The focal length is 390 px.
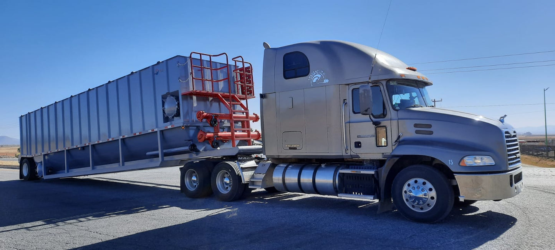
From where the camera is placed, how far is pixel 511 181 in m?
6.28

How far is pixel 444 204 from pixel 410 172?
0.74 meters

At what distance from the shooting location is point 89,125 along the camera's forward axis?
47.2 ft

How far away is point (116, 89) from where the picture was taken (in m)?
13.1

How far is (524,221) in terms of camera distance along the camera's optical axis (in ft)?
21.3

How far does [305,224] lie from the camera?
6.78 meters

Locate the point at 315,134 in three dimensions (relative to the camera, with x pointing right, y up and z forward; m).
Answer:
(0.79, -0.21, 8.31)

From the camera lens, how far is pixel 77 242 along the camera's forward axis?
20.2 feet

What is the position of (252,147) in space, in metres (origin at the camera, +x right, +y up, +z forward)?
(-0.63, -0.58, 10.17)

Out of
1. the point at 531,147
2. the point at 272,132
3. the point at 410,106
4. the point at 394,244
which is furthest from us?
the point at 531,147

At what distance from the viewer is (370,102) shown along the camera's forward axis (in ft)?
23.2

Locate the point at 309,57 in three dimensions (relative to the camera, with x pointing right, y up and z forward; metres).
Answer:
(0.69, 1.44, 8.46)

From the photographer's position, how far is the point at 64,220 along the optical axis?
8.14 m

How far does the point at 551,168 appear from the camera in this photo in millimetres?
17781

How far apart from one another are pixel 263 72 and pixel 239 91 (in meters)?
2.55

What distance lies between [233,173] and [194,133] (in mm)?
2085

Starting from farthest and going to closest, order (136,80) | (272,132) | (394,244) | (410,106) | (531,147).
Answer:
(531,147), (136,80), (272,132), (410,106), (394,244)

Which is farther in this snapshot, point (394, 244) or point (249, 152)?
point (249, 152)

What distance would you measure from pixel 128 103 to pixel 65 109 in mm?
4940

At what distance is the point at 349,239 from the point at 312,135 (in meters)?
3.01

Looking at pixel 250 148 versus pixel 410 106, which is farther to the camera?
pixel 250 148

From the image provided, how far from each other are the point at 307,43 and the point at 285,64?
705 millimetres

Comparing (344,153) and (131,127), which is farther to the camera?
(131,127)
